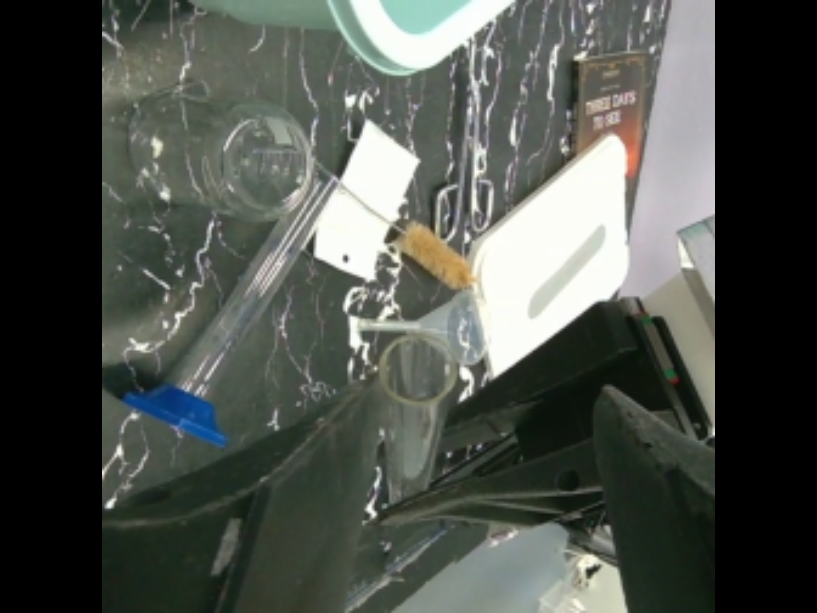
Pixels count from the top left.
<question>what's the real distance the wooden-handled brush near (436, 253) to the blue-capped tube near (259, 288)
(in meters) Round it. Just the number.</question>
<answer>0.15</answer>
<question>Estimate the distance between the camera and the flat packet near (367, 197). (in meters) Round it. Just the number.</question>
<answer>0.38</answer>
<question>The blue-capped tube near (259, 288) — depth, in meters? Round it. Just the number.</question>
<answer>0.33</answer>
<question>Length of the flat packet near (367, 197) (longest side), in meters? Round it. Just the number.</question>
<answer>0.10</answer>
